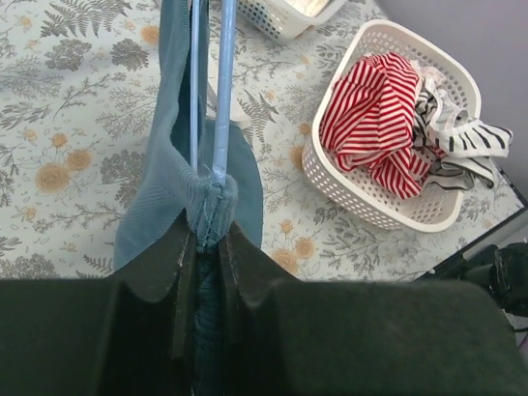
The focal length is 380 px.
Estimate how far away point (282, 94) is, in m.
0.638
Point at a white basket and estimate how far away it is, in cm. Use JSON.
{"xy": [429, 212], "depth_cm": 55.4}
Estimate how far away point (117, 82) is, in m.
0.567
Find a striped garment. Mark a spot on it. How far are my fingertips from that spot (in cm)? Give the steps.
Where the fingertips would meet: pixel (207, 215), depth: about 14.9 cm
Striped garment: pixel (367, 123), depth: about 53.8 cm
Ahead = object depth - fingertip depth = 53.8 - 14.9 = 38.9 cm
Right of the fingertips: about 22.5 cm
Down from the fingertips: about -8.4 cm
Straight-line distance = sqrt(ahead^2 + right^2 + down^2) = sqrt(38.9^2 + 22.5^2 + (-8.4)^2) = 45.7 cm
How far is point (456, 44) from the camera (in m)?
0.743
